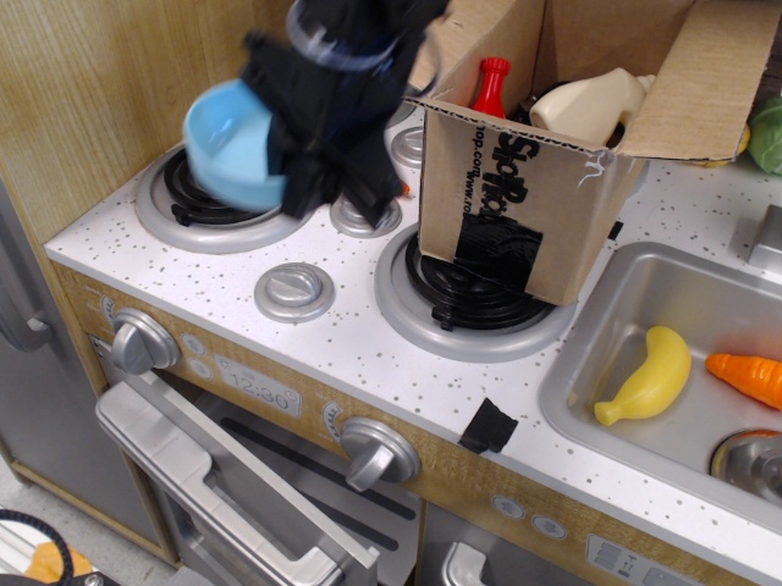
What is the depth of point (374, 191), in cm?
32.4
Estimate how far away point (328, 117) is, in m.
0.299
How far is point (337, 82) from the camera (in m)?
0.283
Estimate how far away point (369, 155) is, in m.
0.309
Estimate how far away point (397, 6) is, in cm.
25.4
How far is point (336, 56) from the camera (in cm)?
26.9
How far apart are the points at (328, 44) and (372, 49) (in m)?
0.017
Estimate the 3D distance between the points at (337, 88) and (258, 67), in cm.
7.2
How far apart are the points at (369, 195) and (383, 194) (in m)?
0.019
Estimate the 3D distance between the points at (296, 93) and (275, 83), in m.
0.016
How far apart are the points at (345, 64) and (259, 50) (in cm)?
7.0
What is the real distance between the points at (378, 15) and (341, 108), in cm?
4.5
